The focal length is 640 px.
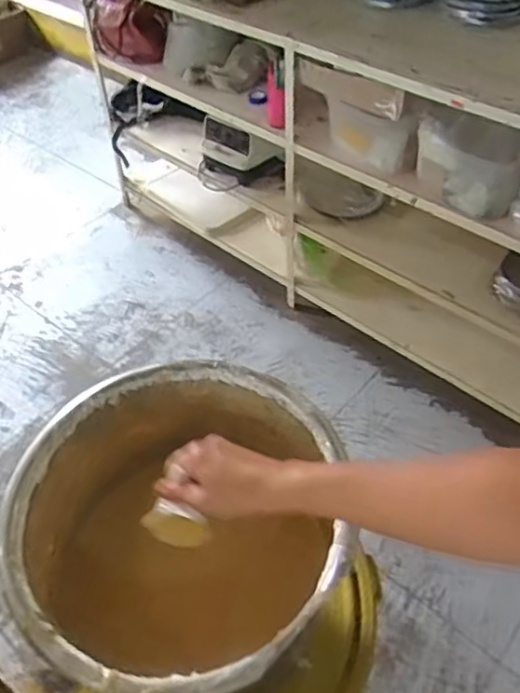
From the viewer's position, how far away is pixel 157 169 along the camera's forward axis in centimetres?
220.2

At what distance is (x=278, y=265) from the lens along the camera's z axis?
6.465ft

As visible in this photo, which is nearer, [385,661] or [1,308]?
[385,661]

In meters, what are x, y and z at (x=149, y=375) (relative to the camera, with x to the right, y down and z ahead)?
(-0.129, 0.033, 0.763)

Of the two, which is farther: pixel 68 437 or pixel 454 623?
pixel 454 623

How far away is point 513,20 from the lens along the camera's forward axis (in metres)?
1.36

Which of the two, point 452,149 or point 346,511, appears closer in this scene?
point 346,511

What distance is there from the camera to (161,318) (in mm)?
2023

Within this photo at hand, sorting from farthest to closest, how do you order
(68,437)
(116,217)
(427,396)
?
(116,217), (427,396), (68,437)

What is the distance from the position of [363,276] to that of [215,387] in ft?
3.77

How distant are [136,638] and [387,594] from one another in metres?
0.74

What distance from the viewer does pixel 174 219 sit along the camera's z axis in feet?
7.33

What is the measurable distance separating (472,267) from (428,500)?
1.14m

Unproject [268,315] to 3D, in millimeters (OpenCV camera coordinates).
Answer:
(27, -98, 1996)

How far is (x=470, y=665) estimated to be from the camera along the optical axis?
1316mm

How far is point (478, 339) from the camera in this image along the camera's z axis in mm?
1617

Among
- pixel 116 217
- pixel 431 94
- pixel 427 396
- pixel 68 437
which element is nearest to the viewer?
pixel 68 437

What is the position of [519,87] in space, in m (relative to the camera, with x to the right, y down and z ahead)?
(0.468, -0.468, 1.121)

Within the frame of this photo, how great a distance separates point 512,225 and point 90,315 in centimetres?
130.4

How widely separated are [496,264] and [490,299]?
83 mm

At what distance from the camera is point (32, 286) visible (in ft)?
7.05

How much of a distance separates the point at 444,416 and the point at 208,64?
1.16m

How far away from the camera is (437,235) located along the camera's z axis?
1508 millimetres
